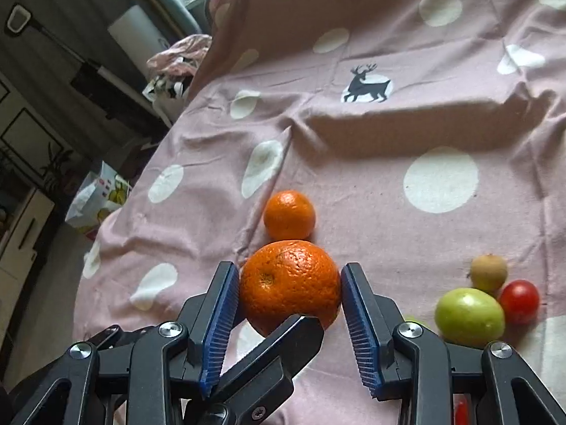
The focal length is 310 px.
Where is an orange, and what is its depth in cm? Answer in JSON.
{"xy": [290, 211], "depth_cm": 25.7}
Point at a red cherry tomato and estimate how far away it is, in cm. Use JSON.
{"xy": [519, 299], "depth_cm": 14.1}
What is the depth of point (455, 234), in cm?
21.3
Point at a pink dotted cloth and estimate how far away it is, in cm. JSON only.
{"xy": [446, 67], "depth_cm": 32.4}
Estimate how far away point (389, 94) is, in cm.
34.5
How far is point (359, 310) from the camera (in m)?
0.09
